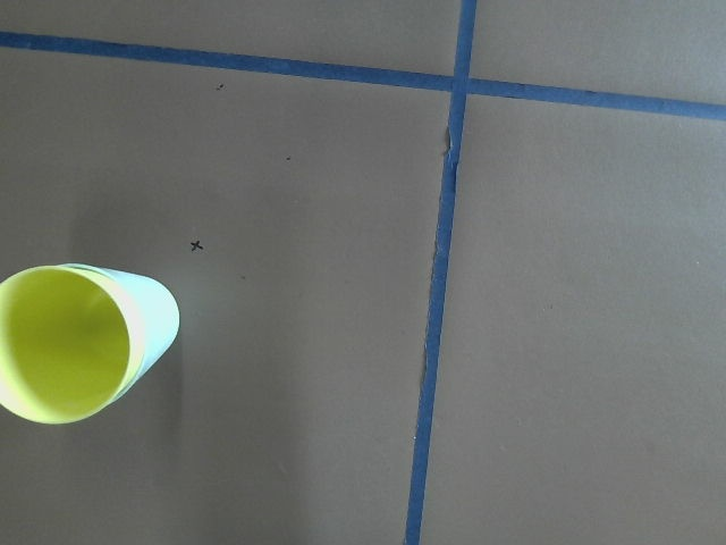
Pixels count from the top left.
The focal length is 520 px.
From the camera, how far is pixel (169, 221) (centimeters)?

Roughly 35 centimeters from the viewpoint.

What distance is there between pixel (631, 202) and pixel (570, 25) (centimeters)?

Close to 13 centimeters.

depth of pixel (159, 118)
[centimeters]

35 centimeters from the camera.

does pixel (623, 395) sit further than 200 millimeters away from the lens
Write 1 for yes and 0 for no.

1

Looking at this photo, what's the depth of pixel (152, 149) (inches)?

It's 14 inches away.

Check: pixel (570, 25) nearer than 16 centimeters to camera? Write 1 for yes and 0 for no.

0

